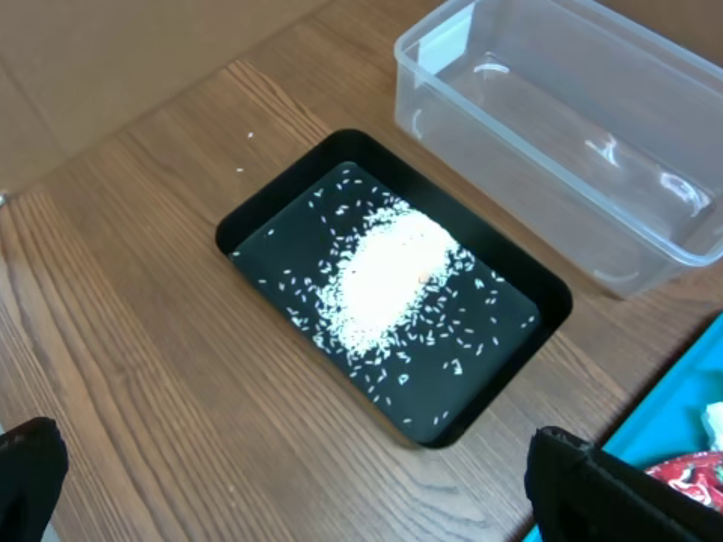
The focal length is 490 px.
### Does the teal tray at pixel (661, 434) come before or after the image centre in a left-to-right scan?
after

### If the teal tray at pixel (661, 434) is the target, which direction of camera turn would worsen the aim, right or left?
left

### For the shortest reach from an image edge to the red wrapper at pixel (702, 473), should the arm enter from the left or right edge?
right

